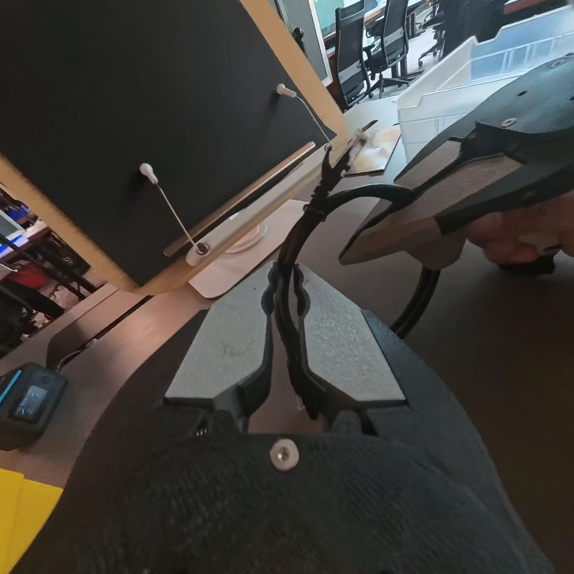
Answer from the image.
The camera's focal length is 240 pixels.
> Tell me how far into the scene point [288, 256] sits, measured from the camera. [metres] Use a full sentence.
The camera depth at point [288, 256] is 0.138 m.
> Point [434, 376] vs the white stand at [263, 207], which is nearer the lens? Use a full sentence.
Comparing point [434, 376] and the white stand at [263, 207], the smaller distance from the camera belongs to point [434, 376].
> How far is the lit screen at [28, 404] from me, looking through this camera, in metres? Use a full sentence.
The lit screen at [28, 404] has a depth from the camera of 0.261 m.
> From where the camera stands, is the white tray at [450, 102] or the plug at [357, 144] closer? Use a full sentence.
Between the white tray at [450, 102] and the plug at [357, 144], the one that comes first in depth is the plug.
